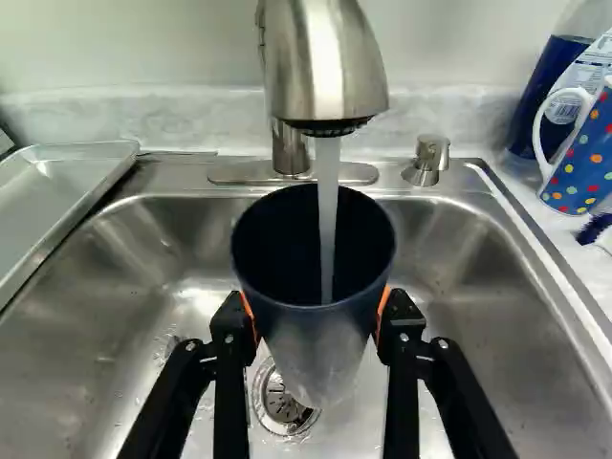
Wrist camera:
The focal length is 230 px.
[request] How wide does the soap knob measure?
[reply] Approximately 4.9 centimetres
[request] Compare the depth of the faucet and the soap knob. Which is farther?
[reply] The soap knob
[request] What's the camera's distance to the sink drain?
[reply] Approximately 34.9 centimetres
